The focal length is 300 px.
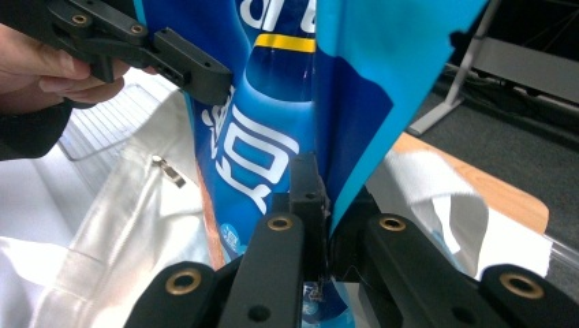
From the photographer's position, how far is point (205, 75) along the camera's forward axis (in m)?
0.14

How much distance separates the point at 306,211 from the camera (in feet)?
0.25

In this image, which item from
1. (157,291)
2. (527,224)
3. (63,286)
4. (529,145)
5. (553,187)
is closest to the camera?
(157,291)

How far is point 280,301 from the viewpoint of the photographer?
0.05 metres

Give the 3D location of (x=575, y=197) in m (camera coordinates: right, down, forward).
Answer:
(1.143, 0.135, 1.178)

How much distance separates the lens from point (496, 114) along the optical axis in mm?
1601

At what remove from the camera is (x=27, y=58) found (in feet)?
0.52

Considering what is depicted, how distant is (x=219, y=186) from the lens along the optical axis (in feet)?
0.54

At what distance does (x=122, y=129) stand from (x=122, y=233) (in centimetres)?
27.3

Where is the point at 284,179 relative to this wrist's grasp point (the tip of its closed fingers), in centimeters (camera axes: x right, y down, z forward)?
(-1.1, 0.1, 1.9)

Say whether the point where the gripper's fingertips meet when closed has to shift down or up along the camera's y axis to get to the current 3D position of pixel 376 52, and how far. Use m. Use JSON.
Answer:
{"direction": "up", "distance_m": 0.029}

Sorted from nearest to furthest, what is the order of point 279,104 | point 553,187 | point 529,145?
point 279,104, point 553,187, point 529,145

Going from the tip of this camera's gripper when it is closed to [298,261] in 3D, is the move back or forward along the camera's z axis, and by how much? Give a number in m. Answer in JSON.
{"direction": "back", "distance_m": 0.054}

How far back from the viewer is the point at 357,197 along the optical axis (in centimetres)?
8.7

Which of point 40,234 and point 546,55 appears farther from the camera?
point 546,55

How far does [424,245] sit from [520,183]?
4.916ft

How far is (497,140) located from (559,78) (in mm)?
334

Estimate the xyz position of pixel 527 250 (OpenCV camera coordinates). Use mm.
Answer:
(248, 90, 306)

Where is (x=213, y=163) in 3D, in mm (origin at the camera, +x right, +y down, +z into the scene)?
(-41, 0, 163)

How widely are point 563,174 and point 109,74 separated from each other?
5.556 feet

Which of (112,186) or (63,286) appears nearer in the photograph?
(63,286)

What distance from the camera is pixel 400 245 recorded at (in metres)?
0.06

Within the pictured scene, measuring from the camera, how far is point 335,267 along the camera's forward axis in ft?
0.28

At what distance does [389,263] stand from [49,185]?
0.43 meters

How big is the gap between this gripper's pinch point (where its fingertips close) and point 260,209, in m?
0.05

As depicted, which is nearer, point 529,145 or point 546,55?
point 546,55
